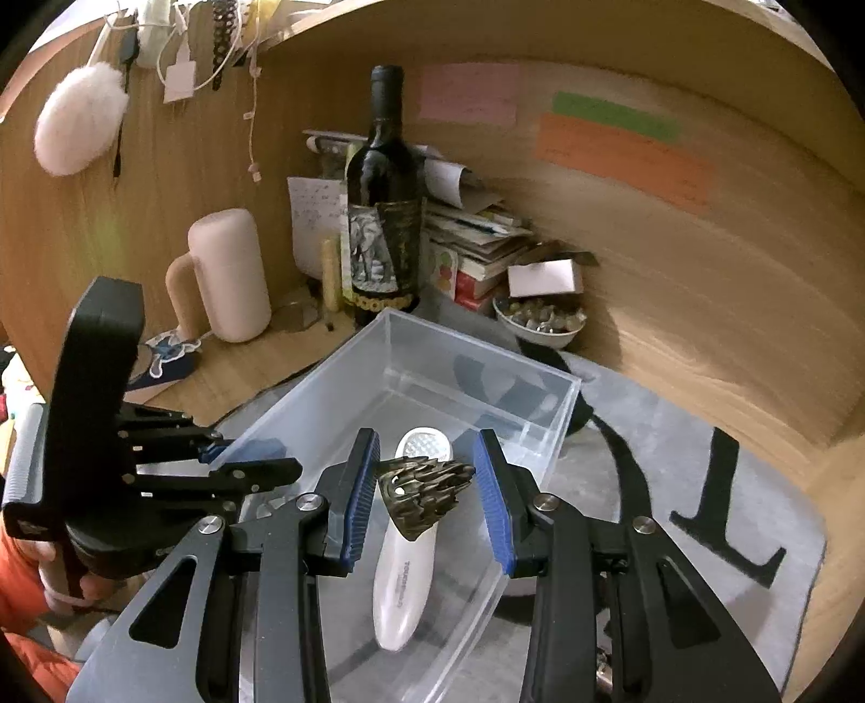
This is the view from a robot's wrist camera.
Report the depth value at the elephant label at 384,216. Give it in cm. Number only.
25.0

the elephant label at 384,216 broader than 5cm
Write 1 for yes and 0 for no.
1

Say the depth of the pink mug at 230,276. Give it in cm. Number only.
28.5

